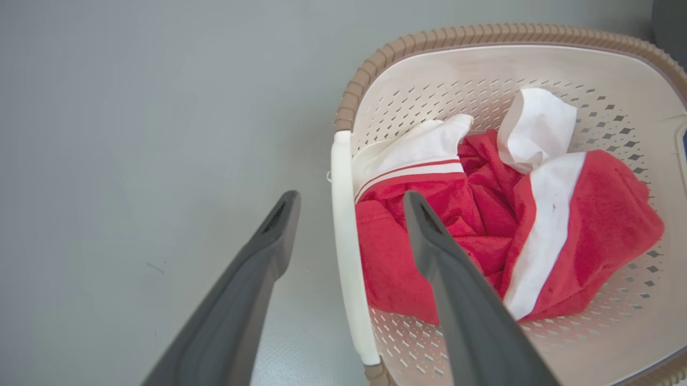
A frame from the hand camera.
**Give the depth of the garment at column 590, row 214 relative to the camera. Report lengths in millimetres. Digits only.**
184

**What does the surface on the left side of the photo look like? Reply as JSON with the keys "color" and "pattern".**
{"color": "grey", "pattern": "plain"}

**Looking at this photo, what's the depth of point column 150, row 318 in millimetres? Digits only.**
240

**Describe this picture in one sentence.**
A two-fingered gripper is held over a cream plastic basket with perforated sides and a brown rim, which has red and white cloth items inside.

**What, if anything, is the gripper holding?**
Nothing; its jaws are open and empty.

**please estimate depth for point column 400, row 132
Report lengths in millimetres. Digits only.**
241

